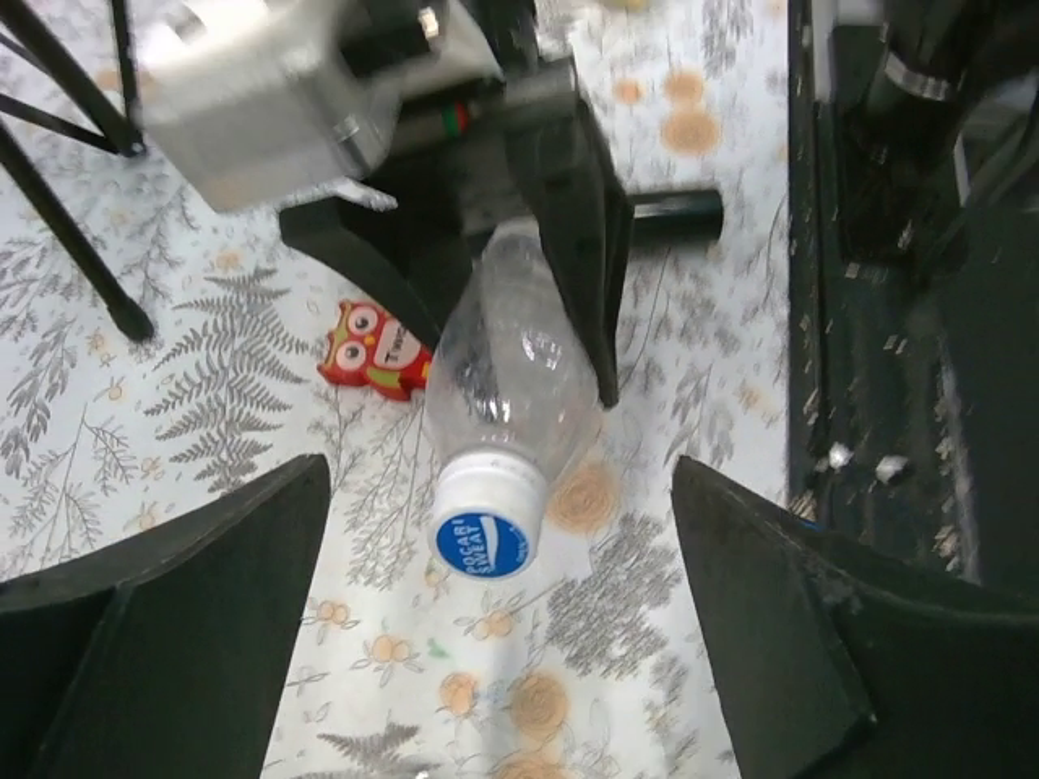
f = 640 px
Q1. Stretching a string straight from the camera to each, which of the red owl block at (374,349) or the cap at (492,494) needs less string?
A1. the cap

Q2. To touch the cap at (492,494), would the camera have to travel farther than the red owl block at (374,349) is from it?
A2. no

